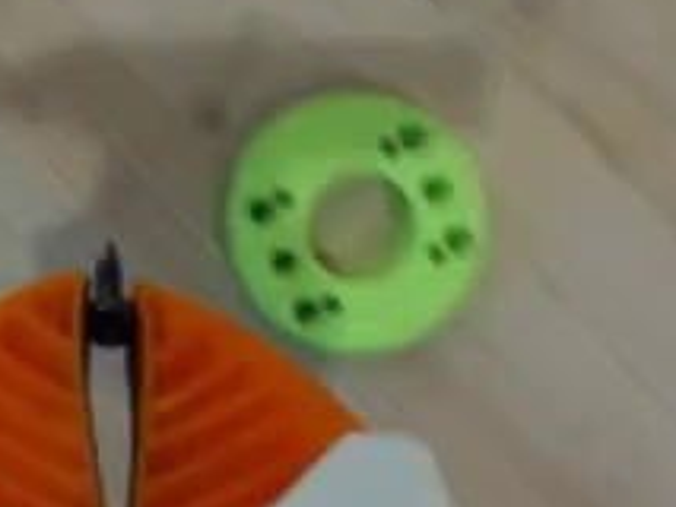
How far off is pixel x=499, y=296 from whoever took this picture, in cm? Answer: 45.1 cm
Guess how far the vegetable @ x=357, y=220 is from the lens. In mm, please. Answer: 429 mm
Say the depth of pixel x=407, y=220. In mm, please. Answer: 423 mm
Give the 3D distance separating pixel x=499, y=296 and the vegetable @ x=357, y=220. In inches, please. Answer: 2.5 in
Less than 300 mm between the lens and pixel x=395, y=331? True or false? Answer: False
